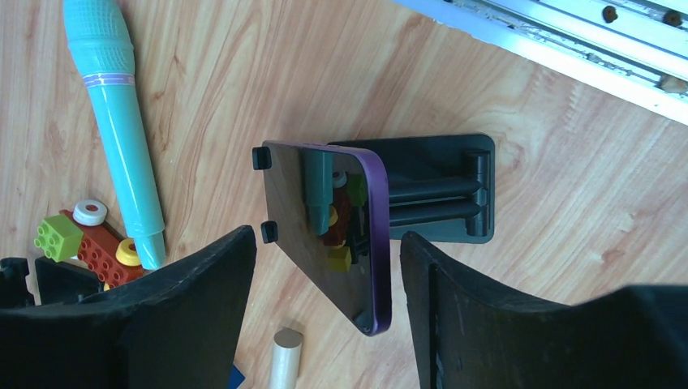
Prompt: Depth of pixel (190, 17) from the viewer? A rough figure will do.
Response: 28 centimetres.

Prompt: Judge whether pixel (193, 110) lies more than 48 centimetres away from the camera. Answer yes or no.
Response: No.

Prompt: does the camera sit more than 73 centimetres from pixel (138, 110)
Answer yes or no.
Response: No.

